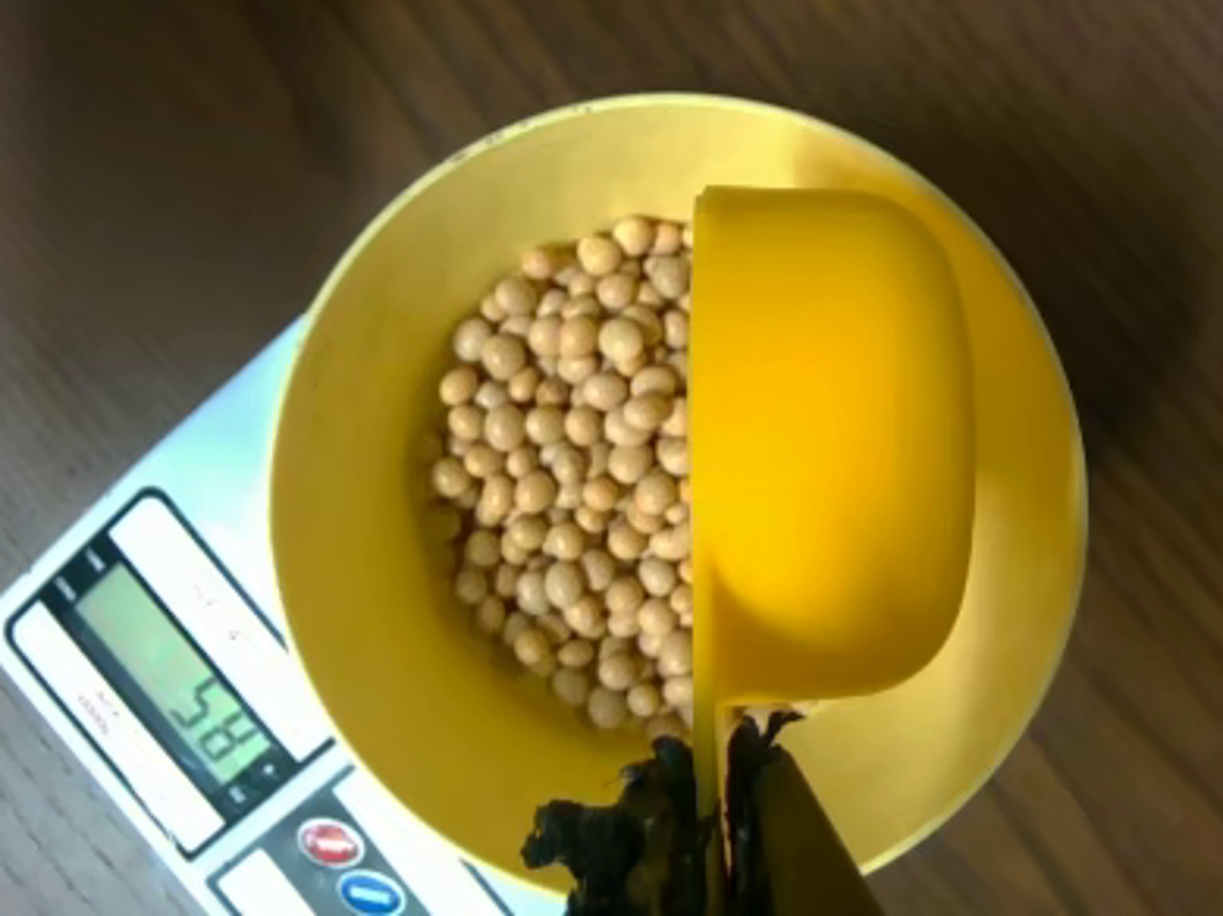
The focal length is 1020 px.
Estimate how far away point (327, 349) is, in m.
0.151
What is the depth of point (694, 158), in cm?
15.3
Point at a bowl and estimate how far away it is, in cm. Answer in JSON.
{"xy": [459, 732], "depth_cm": 16.8}
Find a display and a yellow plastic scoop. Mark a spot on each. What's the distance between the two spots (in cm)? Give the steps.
Display: at (167, 666), depth: about 22.1 cm
Yellow plastic scoop: at (829, 371), depth: about 10.0 cm
Gap across the image: about 13.7 cm
Depth gap = 22.1 - 10.0 = 12.1 cm
Straight-line distance = sqrt(gap across the image^2 + depth gap^2) = sqrt(13.7^2 + 12.1^2) = 18.3 cm
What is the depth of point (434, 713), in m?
0.166
